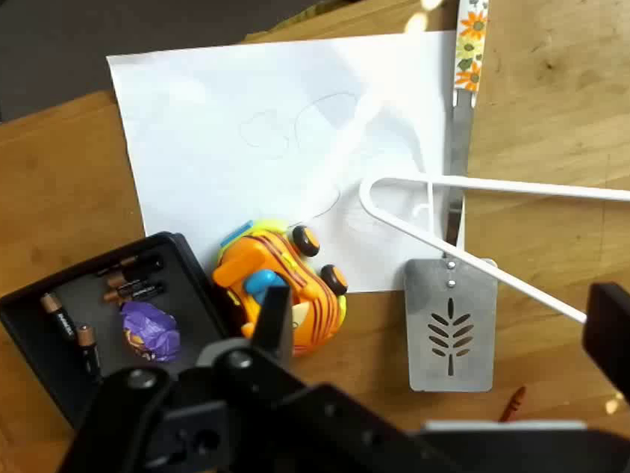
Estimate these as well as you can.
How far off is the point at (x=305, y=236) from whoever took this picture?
45.2 centimeters or so.

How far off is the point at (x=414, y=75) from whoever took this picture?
42.5 centimeters or so.

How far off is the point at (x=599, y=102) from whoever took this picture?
41.8 centimeters or so.

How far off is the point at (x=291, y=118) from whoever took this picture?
44.4 centimeters or so.

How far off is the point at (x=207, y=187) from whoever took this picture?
46.9 centimeters or so.

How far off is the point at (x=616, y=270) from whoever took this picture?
46.3 centimeters or so.

